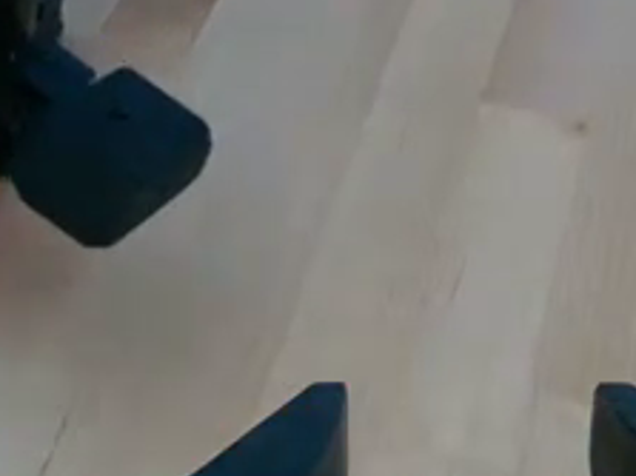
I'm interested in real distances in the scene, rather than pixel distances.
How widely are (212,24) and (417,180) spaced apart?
0.446 feet

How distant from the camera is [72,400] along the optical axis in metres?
0.350

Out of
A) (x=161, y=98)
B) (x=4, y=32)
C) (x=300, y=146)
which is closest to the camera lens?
(x=4, y=32)

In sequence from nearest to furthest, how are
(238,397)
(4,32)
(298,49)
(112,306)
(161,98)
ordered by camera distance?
(4,32) < (161,98) < (238,397) < (112,306) < (298,49)

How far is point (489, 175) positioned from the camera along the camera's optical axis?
15.31 inches

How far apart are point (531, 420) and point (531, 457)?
0.014 meters

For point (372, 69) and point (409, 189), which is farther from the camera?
point (372, 69)

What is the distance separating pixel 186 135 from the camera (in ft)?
0.999

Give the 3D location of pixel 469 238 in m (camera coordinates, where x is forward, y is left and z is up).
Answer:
(0.373, -0.062, 0.000)

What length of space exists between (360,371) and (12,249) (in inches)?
6.10

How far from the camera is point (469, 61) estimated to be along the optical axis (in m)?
0.425

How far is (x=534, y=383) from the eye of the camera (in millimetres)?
335

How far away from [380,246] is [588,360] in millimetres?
94

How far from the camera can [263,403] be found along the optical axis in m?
0.342

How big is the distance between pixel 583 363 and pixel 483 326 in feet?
0.130

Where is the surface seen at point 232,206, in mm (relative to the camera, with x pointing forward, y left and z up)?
(391, 35, 13)

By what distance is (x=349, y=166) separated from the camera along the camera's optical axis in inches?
15.64

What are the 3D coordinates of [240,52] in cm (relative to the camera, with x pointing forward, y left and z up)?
(44.0, 3.5, 8.7)

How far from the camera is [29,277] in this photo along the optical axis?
382mm

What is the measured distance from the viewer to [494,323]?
1.149 ft

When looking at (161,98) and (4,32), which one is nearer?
(4,32)

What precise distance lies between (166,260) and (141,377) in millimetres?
52
